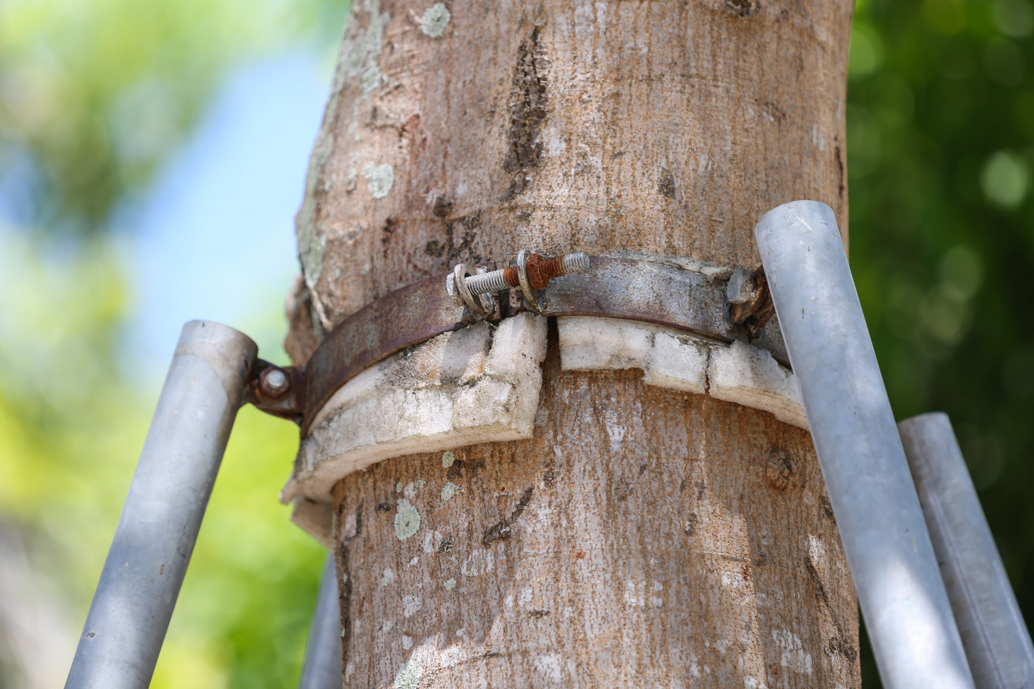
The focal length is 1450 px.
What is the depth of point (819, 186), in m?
1.008
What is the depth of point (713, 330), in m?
0.892
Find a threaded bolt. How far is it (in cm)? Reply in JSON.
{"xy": [533, 270], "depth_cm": 86.6}
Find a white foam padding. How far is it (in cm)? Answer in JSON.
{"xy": [425, 403], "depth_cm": 89.3}
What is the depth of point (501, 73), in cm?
97.3
